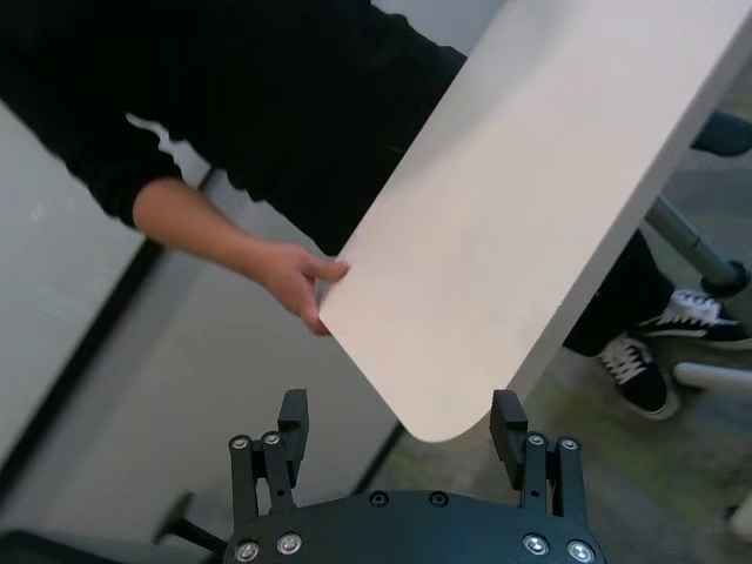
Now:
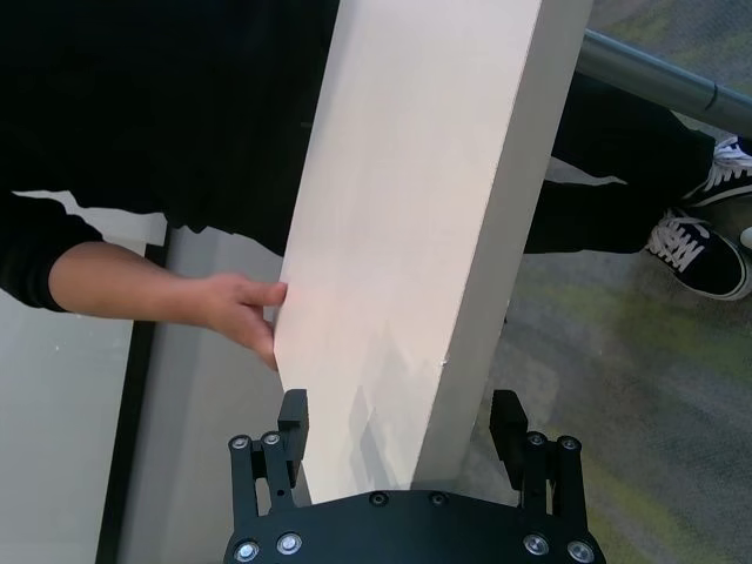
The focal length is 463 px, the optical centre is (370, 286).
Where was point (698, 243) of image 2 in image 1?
[641, 364]
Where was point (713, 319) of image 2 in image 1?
[636, 431]
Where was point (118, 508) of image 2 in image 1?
[25, 448]
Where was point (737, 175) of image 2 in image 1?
[683, 320]
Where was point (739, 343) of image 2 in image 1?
[651, 456]
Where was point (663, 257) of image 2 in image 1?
[609, 368]
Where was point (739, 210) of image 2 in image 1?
[678, 349]
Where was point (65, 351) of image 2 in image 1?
[44, 275]
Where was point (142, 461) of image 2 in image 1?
[71, 408]
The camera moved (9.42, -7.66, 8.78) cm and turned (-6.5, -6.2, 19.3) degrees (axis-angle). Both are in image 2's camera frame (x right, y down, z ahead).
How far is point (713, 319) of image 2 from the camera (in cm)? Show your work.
Same point in image 1: (636, 431)
Lens distortion: small
With the camera's turn undone = (636, 431) rotated by (6.5, 6.2, -19.3) degrees = (728, 276)
Parallax in y = 276 - 319 = -43 px
Pixels from centre = 276 - 286 = -10 px
Depth = (focal length · move down - pixels from centre · move ahead) / parallax = (463 · (-7.66) - (-10) · 8.78) / (-43) = (-3546.58 - (-87.8)) / (-43) = -3458.78 / (-43) = 80.4 cm
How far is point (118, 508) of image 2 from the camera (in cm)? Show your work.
Same point in image 1: (25, 448)
Lens distortion: small
With the camera's turn undone = (25, 448) rotated by (6.5, 6.2, -19.3) degrees = (164, 469)
Parallax in x = 164 - 118 = 46 px
Pixels from centre = 164 - 370 = -206 px
Depth = (focal length · move right - pixels from centre · move ahead) / parallax = (463 · 9.42 - (-206) · 8.78) / 46 = (4361.46 - (-1808.68)) / 46 = 6170.14 / 46 = 134.1 cm
